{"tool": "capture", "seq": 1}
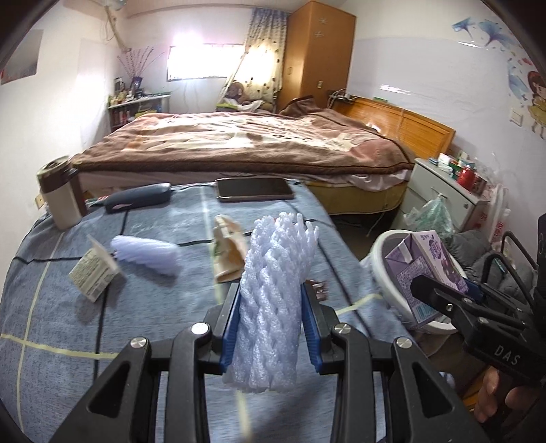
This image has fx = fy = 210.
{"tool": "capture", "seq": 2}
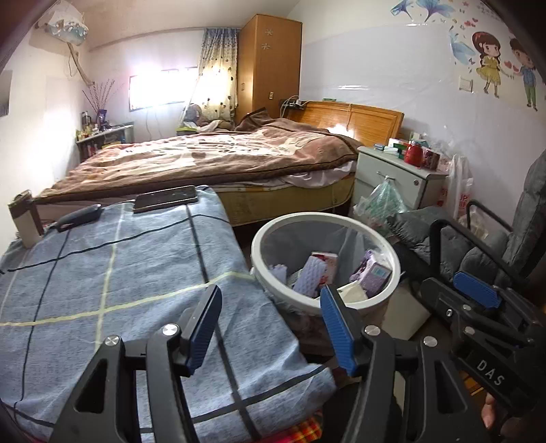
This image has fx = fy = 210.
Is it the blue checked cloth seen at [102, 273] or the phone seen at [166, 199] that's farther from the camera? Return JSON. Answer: {"estimate": "phone"}
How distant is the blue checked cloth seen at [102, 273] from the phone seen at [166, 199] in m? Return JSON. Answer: {"estimate_m": 0.238}
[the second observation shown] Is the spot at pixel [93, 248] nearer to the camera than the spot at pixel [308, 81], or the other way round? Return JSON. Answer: {"estimate": "spot at pixel [93, 248]"}
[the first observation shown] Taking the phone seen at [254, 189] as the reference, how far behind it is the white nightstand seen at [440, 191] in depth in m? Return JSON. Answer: {"estimate_m": 0.282}
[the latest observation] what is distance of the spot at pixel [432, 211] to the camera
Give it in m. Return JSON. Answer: {"estimate_m": 0.608}
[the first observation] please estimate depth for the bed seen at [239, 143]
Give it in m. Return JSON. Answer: {"estimate_m": 0.915}
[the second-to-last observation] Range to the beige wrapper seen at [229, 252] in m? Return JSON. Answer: {"estimate_m": 0.232}
